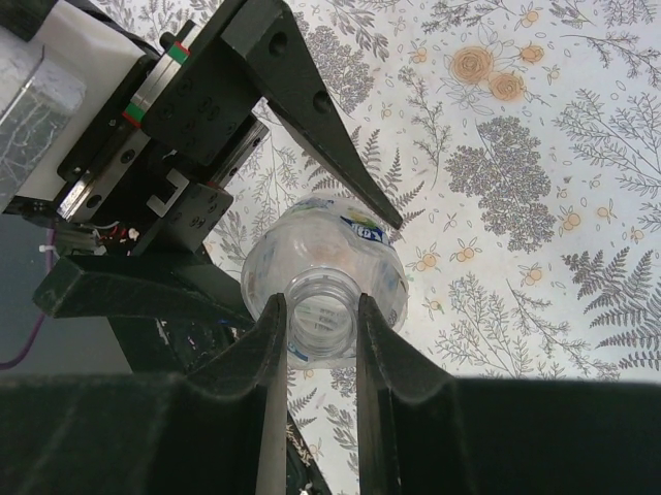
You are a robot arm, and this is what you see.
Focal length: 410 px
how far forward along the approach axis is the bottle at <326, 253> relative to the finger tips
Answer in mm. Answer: 21
